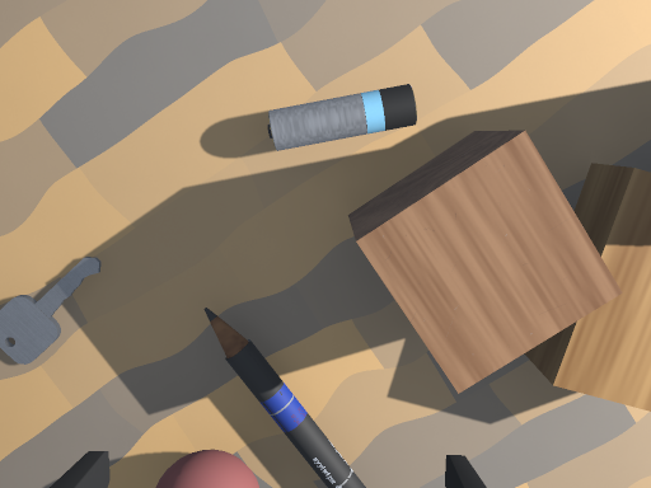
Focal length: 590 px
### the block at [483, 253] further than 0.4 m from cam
No

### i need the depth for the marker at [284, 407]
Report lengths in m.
0.223 m

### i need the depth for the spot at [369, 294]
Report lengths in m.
0.227 m

